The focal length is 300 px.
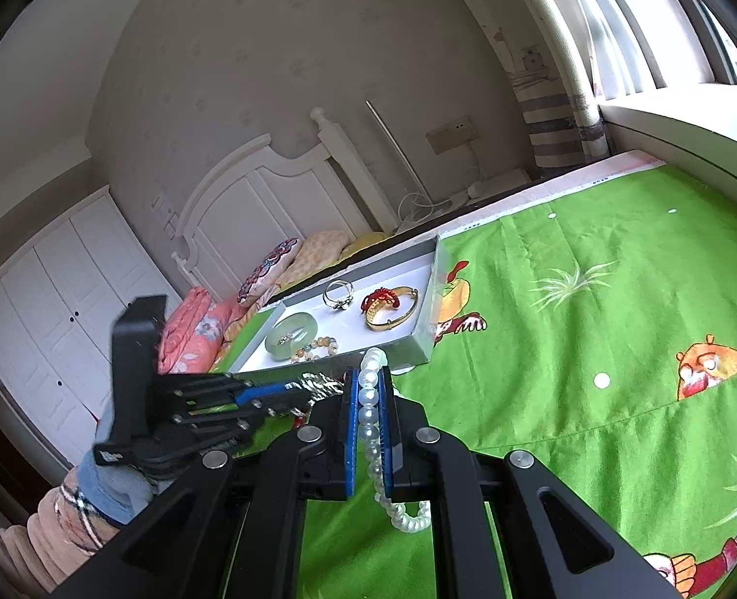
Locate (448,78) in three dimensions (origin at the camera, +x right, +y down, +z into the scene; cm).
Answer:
(27.6, -76.1, 80.3)

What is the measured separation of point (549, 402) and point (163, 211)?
2.24 m

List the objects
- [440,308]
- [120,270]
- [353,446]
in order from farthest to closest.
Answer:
[120,270] → [440,308] → [353,446]

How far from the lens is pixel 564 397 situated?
0.14 metres

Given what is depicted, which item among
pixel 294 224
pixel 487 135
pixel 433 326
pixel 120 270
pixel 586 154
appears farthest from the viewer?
pixel 120 270

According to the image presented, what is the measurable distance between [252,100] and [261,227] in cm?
64.6

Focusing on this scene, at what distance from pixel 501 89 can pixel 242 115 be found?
109.1 cm

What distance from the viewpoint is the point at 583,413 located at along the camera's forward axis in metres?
0.12

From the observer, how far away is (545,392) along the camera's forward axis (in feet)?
0.49

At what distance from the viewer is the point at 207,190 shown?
53.90 inches

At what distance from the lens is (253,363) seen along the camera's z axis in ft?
1.36

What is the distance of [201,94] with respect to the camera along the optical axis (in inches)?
41.93

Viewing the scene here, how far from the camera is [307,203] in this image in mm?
1260

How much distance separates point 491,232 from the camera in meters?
0.34

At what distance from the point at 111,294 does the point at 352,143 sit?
2098mm

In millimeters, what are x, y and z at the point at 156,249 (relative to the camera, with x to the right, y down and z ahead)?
(-1675, -403, 1928)

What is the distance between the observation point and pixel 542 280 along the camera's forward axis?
0.23 m

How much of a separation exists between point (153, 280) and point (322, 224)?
5.681 feet

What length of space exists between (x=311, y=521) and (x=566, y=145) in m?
0.84

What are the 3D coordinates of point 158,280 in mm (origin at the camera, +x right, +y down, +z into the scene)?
(-1743, -168, 2056)

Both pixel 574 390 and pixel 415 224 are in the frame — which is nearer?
pixel 574 390

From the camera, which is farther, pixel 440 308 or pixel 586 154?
pixel 586 154

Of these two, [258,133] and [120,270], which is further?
[120,270]
